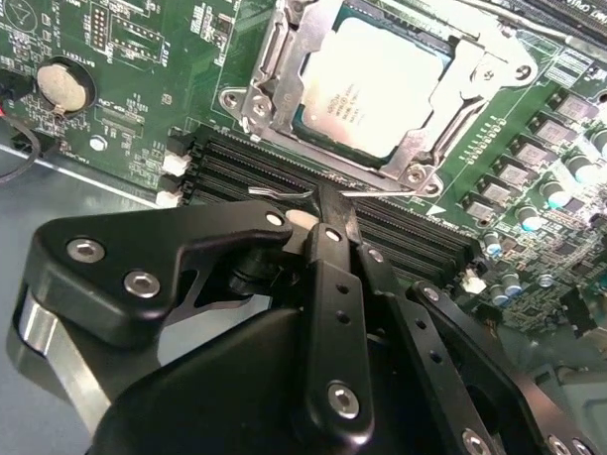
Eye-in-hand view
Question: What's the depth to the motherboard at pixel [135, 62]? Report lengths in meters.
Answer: 0.157

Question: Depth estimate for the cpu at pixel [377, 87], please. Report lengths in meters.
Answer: 0.143

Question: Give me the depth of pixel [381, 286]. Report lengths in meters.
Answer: 0.108

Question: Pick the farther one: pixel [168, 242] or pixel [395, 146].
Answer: pixel [395, 146]

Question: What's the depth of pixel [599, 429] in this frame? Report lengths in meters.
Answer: 0.162

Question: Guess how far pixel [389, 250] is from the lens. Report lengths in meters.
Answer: 0.200

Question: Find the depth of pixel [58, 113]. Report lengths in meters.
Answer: 0.166

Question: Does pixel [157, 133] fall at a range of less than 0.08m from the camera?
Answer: no

